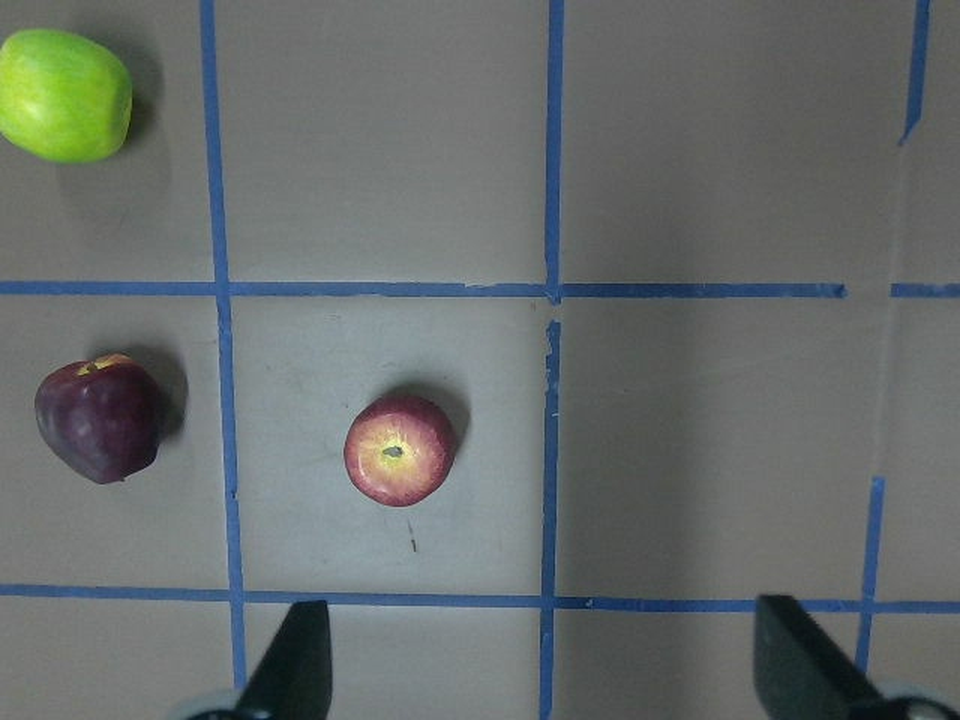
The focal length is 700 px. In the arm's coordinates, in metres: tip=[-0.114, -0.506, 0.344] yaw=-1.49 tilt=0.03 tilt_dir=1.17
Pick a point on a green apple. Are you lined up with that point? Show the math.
Green apple: pixel (65, 86)
Where the gripper would land: (517, 393)
Error right in the picture ≈ -0.277 m
Error up in the picture ≈ 0.207 m
Picture right, in the arm's axes = (cos(yaw), sin(yaw)) = (cos(-1.49), sin(-1.49)) = (0.081, -0.997)
Picture up, in the arm's axes = (-sin(yaw), cos(yaw)) = (0.997, 0.081)
Move = error right × picture right + error up × picture up = -0.277 × (0.081, -0.997) + 0.207 × (0.997, 0.081) = (0.184, 0.293) m
Target = tip + move = (-0.114, -0.506) + (0.184, 0.293) = (0.070, -0.213) m
Length of the move = √(0.184² + 0.293²) = 0.346 m
Lined up (within 0.02 m)? 0.346 ≥ 0.02, so no
